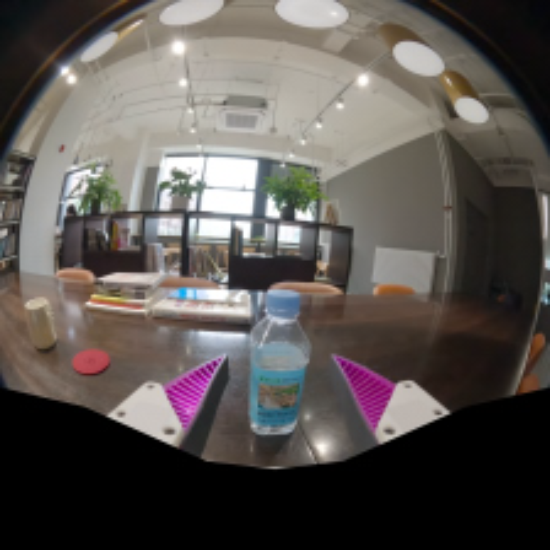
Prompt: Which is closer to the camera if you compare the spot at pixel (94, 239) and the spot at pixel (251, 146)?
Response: spot at pixel (94, 239)

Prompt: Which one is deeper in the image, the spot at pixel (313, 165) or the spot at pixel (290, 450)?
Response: spot at pixel (313, 165)

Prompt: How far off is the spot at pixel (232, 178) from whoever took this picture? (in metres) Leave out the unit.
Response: 5.84

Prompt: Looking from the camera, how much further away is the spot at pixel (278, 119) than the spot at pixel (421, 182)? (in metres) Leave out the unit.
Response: 1.64

